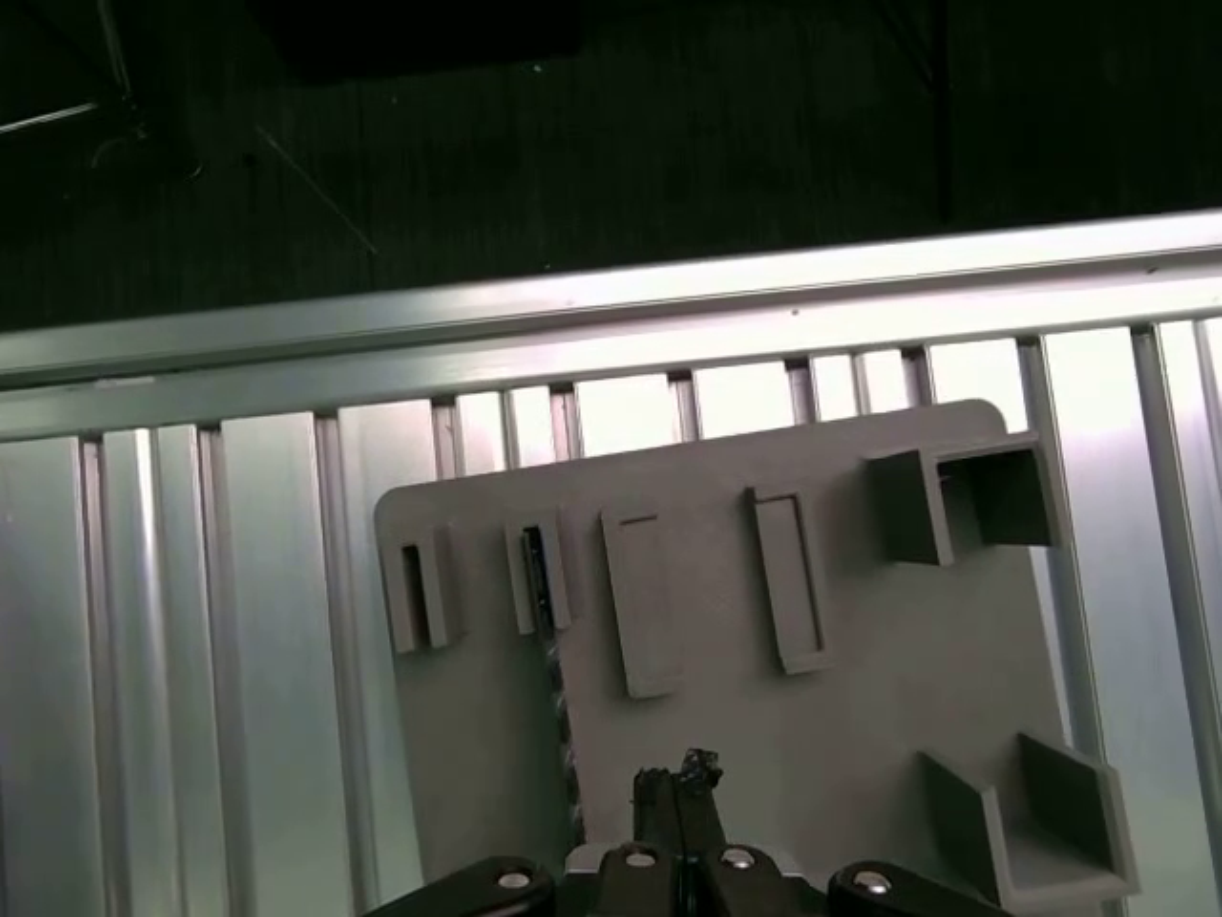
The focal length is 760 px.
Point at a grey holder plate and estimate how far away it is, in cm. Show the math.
Pixel: (804, 602)
Edges: (410, 747), (1046, 650)
Apparent size = sqrt((1046 - 410)^2 + (747 - 650)^2) = 643 px
Physical size: about 20.7 cm
Distance from the camera = focal length * physical size / apparent size = 760 * 20.7 / 643 = 24.5 cm
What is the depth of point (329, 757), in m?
0.244
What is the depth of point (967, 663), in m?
0.242
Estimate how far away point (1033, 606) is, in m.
0.243
